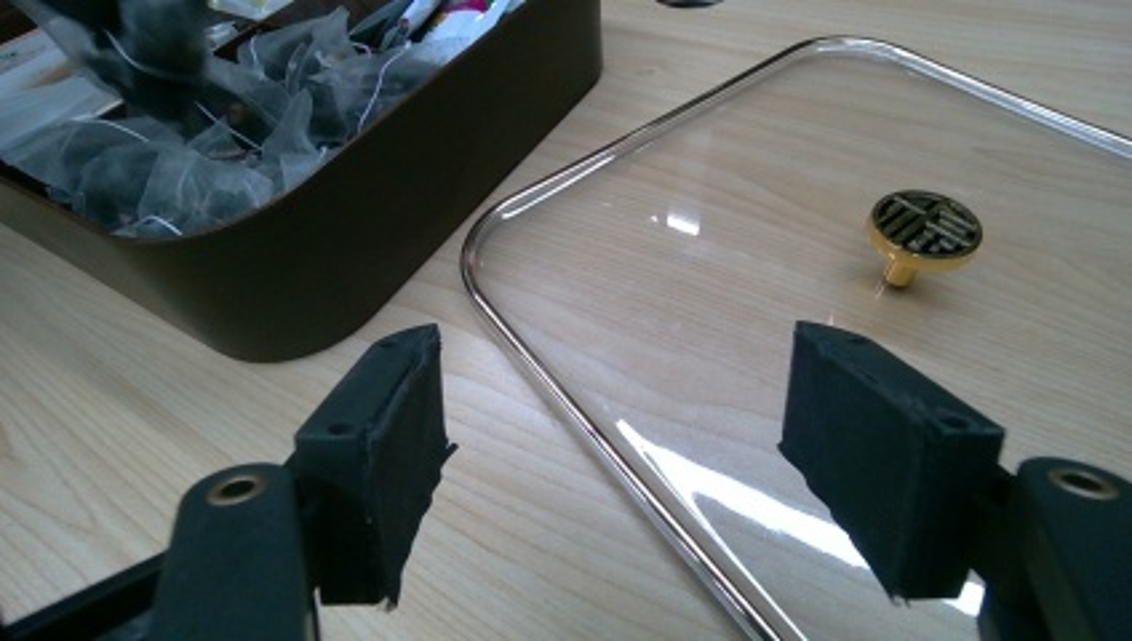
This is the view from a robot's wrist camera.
7 cm: is the round brass-coloured knob at (925,231) wider than that? Return a boolean.
false
What's the depth to the round brass-coloured knob at (925,231)? I need it in centimetres.
About 18.3 cm.
